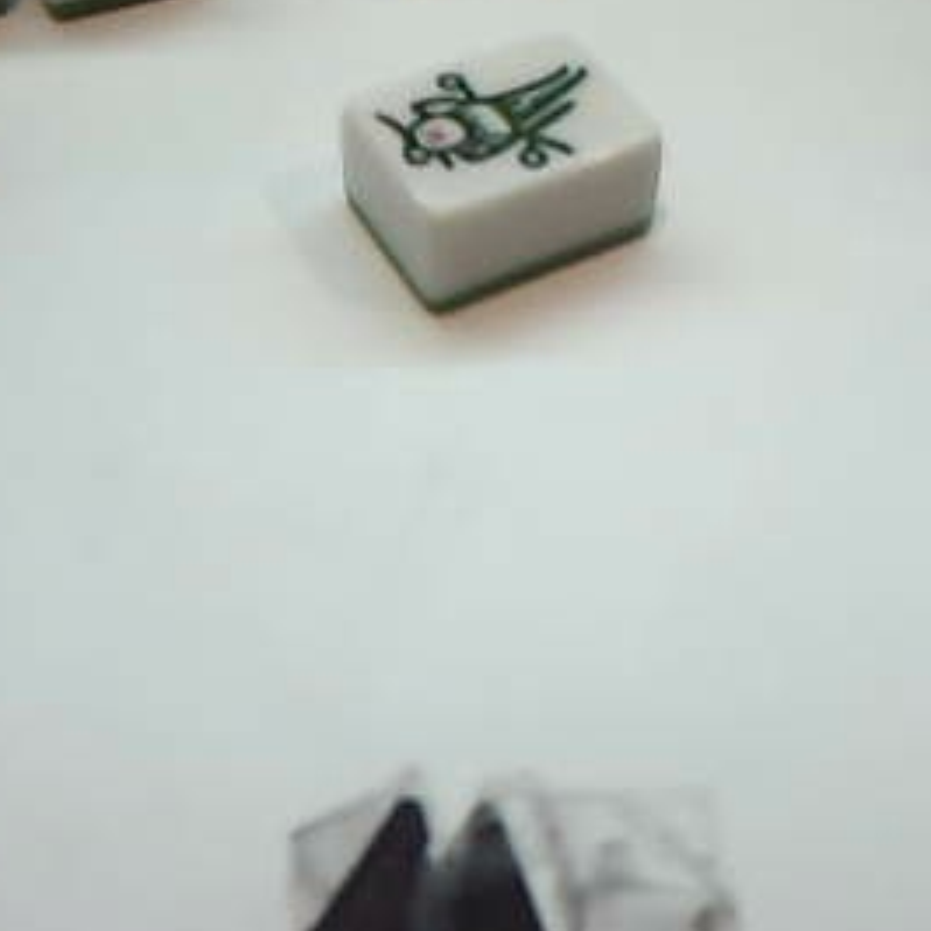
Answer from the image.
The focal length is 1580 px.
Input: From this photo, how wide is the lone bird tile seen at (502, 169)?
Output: 4.8 centimeters
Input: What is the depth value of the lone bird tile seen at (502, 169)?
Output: 24.4 centimeters
